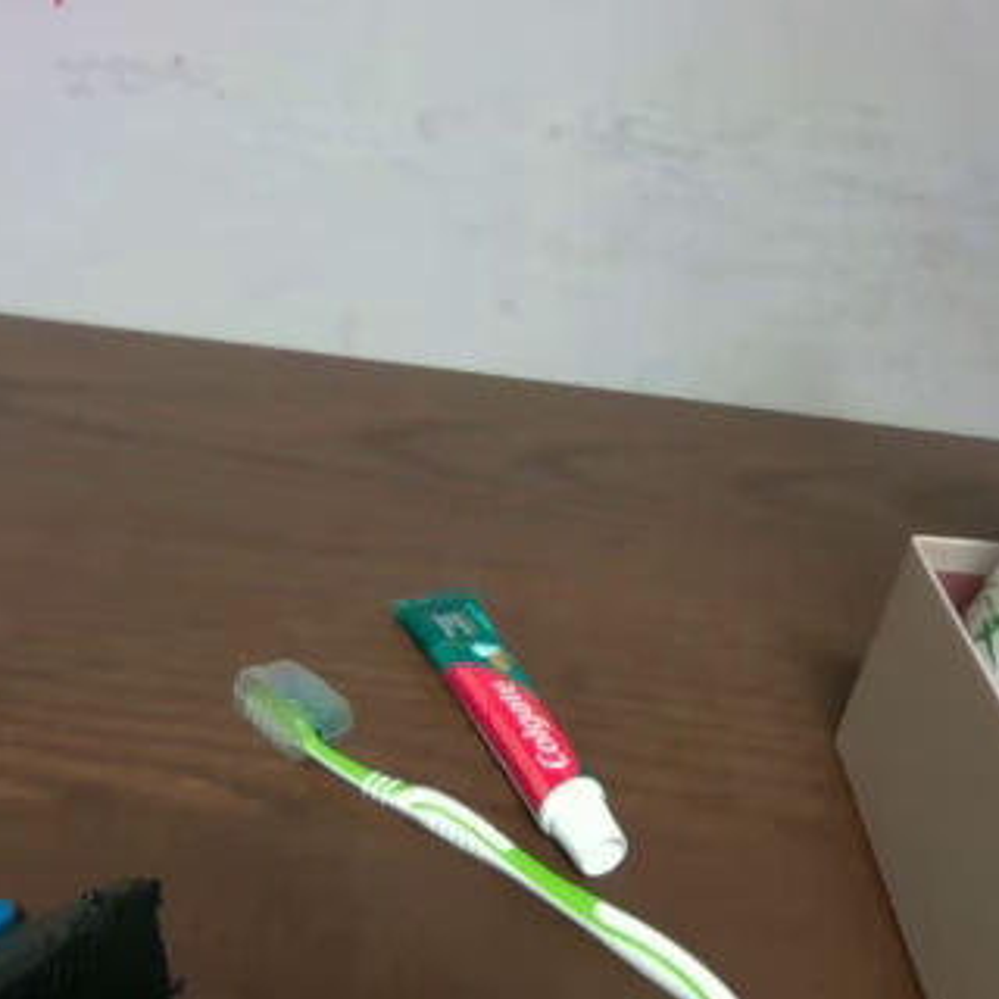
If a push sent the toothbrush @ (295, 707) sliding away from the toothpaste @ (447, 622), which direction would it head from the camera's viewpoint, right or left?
left
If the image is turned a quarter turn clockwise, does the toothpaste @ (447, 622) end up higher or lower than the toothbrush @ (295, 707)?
lower
